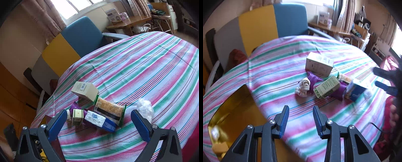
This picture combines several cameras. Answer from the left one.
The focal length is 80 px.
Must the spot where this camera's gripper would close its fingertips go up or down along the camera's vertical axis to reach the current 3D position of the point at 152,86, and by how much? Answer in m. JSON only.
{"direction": "up", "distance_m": 0.037}

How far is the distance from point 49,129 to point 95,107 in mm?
179

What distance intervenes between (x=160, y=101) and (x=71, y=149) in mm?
325

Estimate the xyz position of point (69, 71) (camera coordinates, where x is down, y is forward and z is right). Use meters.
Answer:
(-0.102, 0.450, -0.184)

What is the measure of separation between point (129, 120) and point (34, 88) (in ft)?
5.58

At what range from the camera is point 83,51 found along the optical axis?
79.7 centimetres

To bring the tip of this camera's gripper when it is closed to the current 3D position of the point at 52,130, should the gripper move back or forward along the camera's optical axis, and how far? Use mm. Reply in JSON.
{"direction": "back", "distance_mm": 67}

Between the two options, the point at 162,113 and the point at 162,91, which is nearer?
the point at 162,113

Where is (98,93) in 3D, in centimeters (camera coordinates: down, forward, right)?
(2.4, 28.9, -0.2)

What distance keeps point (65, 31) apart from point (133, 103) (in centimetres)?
95.6

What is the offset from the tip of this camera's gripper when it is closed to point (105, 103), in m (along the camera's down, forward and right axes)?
(0.008, 0.082, 0.017)

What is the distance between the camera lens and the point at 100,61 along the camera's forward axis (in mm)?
387

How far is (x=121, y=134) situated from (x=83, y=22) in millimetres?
1011

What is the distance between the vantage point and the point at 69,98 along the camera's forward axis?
0.37 meters

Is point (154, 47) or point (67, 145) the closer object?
point (67, 145)

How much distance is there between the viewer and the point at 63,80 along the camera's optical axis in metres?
0.43

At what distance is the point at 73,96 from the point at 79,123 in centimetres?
16.8

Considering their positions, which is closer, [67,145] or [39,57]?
[67,145]

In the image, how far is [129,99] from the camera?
209mm

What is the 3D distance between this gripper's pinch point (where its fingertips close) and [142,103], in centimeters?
9.6

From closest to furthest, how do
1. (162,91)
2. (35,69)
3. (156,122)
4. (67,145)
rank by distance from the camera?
(156,122), (162,91), (67,145), (35,69)

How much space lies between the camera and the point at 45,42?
783 millimetres

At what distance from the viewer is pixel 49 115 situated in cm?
39.7

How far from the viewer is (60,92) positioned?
0.45 m

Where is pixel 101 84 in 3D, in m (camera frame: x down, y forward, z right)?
(-0.010, 0.305, 0.009)

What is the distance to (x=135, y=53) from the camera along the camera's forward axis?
0.29m

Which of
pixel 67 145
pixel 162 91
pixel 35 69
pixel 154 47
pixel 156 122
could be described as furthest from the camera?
pixel 35 69
